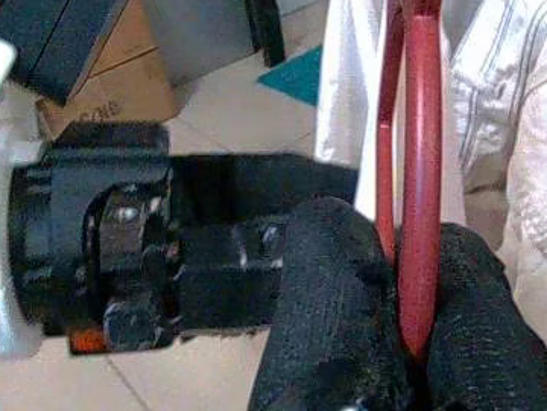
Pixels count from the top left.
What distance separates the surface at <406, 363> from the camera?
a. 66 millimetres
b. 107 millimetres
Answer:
a
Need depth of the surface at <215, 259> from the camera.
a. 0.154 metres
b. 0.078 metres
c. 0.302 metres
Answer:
a
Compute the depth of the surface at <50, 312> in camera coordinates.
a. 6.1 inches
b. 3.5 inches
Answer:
a
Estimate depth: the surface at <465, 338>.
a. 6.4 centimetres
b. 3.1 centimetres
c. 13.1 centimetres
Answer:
a
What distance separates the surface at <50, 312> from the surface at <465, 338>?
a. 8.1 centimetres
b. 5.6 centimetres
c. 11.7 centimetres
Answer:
c
